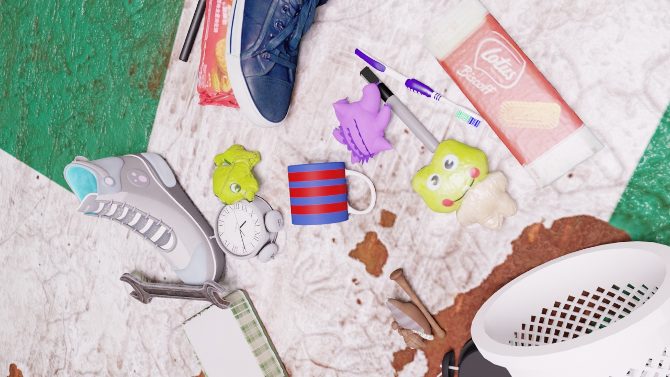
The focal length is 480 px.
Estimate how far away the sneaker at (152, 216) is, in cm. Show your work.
Edge pixels: (66, 165), (222, 272)
Actual size parallel to the image plane ≈ 27.9 cm
Size in the image = √((222 - 66)² + (272 - 165)²) = 189 px
Distance from the camera = focal length · actual size / size in the image = 480 · 27.9 / 189 = 70.9 cm
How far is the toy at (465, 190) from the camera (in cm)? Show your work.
Edge pixels: (434, 151), (502, 224)
Actual size parallel to the image plane ≈ 11.6 cm
Size in the image = √((502 - 434)² + (224 - 151)²) = 100 px
Distance from the camera = focal length · actual size / size in the image = 480 · 11.6 / 100 = 55.7 cm
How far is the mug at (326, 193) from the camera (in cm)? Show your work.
Edge pixels: (289, 193), (375, 193)
Actual size parallel to the image plane ≈ 11.2 cm
Size in the image = 375 - 289 = 86 px
Distance from the camera = focal length · actual size / size in the image = 480 · 11.2 / 86 = 62.5 cm
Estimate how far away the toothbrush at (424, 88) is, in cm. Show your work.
Edge pixels: (355, 53), (480, 122)
Actual size parallel to the image plane ≈ 17.6 cm
Size in the image = √((480 - 355)² + (122 - 53)²) = 143 px
Distance from the camera = focal length · actual size / size in the image = 480 · 17.6 / 143 = 59.1 cm
